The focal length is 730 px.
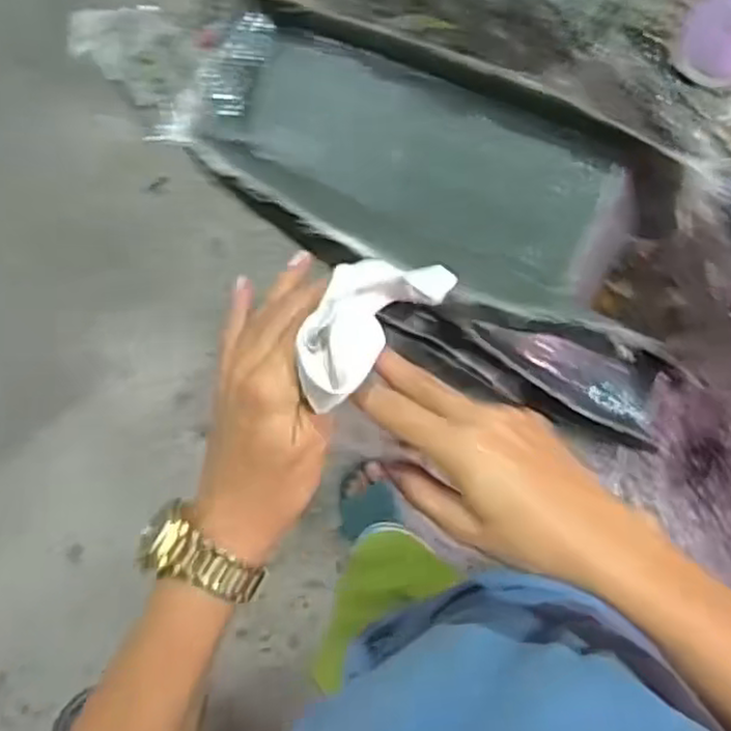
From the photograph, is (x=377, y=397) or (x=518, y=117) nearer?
(x=377, y=397)

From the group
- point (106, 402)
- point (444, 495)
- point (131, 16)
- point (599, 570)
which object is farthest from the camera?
point (106, 402)

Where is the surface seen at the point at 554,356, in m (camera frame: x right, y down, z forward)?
(0.315, -0.017, 1.177)

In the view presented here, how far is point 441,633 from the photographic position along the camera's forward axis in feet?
1.490

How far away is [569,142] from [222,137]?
336mm

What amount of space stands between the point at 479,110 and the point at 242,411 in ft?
1.147

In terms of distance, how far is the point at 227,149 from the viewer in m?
0.671

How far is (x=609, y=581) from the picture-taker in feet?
1.148

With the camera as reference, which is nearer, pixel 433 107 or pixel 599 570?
pixel 599 570

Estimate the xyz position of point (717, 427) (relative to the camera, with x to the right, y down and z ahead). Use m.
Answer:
(0.659, 0.117, 1.302)

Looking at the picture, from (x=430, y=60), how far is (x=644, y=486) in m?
1.009

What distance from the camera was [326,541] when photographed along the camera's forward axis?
1432 mm

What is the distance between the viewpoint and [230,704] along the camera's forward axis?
1381mm

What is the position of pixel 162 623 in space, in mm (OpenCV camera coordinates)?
(-93, 120, 383)

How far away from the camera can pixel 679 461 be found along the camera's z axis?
1.330 meters

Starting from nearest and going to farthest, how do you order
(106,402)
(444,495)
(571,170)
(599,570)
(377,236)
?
(599,570) → (444,495) → (571,170) → (377,236) → (106,402)

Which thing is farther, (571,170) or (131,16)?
(131,16)

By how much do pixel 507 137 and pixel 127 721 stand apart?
46.5 centimetres

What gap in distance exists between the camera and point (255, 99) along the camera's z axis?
694 mm

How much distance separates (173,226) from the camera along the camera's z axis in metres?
1.591

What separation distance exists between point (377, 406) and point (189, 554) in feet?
0.376

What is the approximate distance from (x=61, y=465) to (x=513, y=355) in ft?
3.097

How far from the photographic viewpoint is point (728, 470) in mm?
1304
